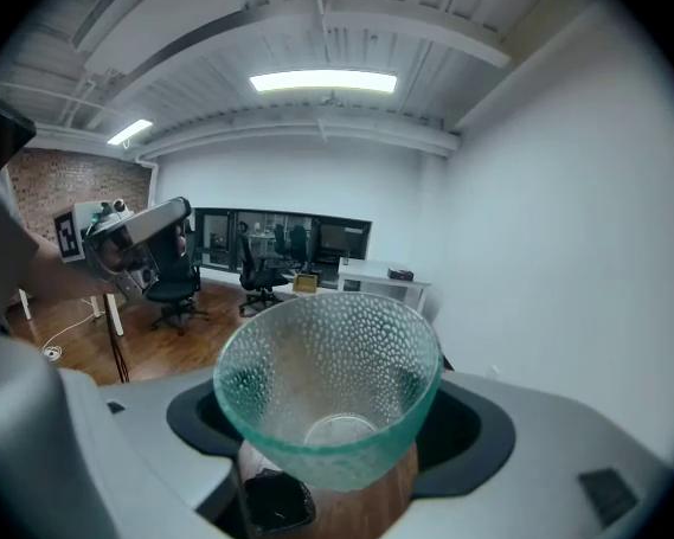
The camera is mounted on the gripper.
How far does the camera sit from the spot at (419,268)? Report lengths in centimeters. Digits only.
239
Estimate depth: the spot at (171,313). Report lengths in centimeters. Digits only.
161
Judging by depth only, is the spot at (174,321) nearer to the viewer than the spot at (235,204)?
yes
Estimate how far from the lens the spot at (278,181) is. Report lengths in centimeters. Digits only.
266
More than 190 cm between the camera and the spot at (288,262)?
yes
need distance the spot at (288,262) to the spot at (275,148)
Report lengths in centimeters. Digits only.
196
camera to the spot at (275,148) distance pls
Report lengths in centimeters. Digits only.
252
